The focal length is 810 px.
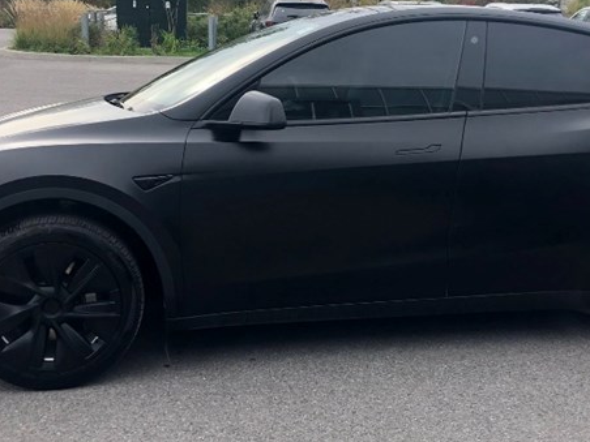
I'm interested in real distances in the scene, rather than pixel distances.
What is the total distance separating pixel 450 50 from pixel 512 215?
0.84m

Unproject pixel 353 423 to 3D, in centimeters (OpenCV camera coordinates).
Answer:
(23, 80, 328)

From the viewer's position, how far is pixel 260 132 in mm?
3562

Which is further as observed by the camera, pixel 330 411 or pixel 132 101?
pixel 132 101

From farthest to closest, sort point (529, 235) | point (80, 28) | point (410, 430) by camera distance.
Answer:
point (80, 28) > point (529, 235) > point (410, 430)

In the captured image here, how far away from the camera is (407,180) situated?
3.64m

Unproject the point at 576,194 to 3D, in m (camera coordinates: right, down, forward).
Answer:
(1.34, -0.12, 3.81)

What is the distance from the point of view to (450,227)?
12.2 feet

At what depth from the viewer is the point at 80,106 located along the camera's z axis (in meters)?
4.18

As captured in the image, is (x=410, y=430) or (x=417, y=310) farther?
(x=417, y=310)

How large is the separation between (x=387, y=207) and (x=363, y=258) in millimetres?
255

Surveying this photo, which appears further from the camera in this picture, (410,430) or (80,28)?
(80,28)

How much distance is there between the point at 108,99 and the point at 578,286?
2.62m

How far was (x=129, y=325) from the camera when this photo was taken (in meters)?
3.54

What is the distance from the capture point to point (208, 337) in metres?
4.11

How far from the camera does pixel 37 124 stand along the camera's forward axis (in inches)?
149

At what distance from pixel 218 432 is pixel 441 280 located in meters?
1.25

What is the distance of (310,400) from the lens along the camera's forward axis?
11.4 ft

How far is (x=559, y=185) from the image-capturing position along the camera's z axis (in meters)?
3.79

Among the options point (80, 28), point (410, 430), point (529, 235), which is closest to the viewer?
point (410, 430)

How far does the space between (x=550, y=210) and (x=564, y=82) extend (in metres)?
0.65

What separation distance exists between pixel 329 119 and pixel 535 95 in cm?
104

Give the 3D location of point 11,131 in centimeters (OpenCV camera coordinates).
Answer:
(-130, -41, 374)
